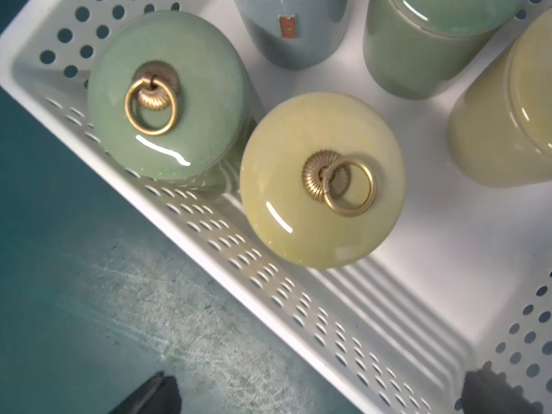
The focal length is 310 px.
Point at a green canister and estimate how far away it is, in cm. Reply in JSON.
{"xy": [176, 110], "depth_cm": 13.9}
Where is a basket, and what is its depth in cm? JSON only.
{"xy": [470, 293], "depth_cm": 23.2}
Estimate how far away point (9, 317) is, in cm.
23.5
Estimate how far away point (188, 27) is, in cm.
14.9
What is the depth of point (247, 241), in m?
0.215
